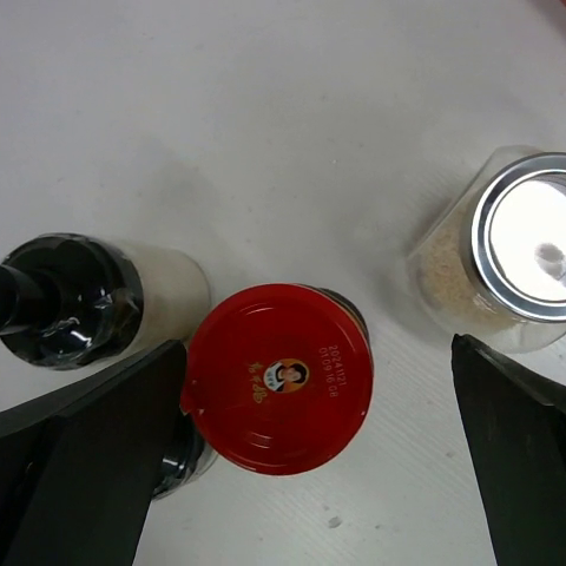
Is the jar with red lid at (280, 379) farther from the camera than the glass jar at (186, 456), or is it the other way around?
The glass jar.
